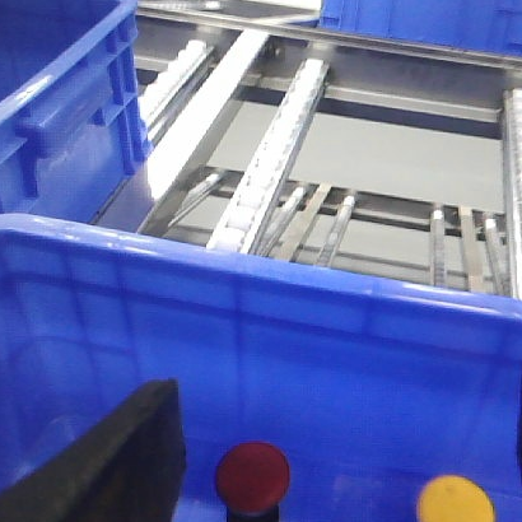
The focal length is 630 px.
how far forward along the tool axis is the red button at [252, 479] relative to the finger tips 6.4 in
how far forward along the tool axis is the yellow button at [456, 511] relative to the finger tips 6.1 in
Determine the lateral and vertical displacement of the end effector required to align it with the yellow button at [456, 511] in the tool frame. 2.2 in to the right; 6.5 in down
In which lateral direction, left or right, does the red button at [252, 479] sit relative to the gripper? left
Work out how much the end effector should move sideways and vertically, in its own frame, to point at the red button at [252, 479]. 1.9 in to the left; 6.1 in down
